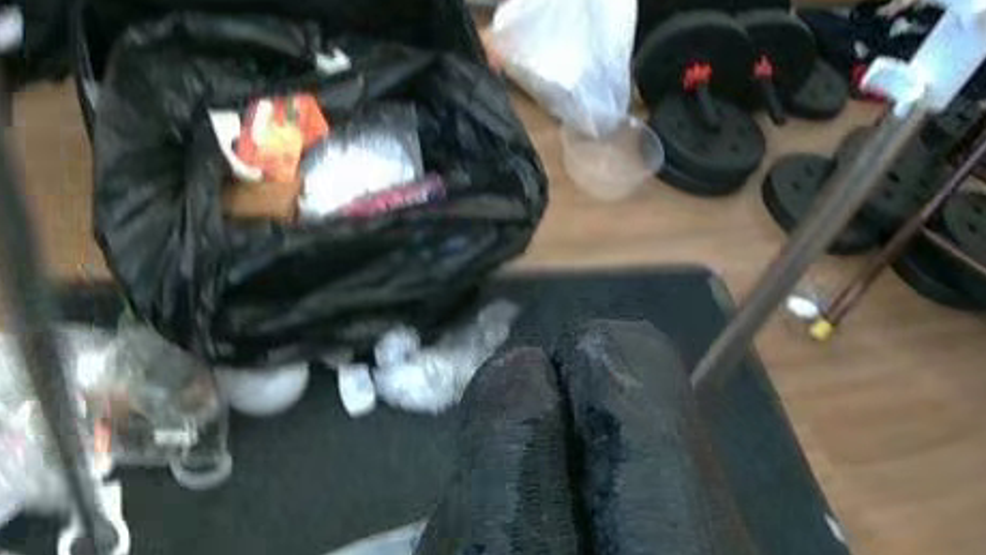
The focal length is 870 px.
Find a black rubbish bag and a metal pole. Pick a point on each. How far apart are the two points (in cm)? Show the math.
Black rubbish bag: at (245, 292), depth: about 91.6 cm
Metal pole: at (856, 181), depth: about 51.6 cm
Gap in the image plane: about 50.7 cm
Depth gap = 91.6 - 51.6 = 40.0 cm
Straight-line distance = sqrt(gap in the image plane^2 + depth gap^2) = sqrt(50.7^2 + 40.0^2) = 64.6 cm
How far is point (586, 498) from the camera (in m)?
0.071
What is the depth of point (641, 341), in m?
0.087
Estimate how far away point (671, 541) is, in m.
0.064
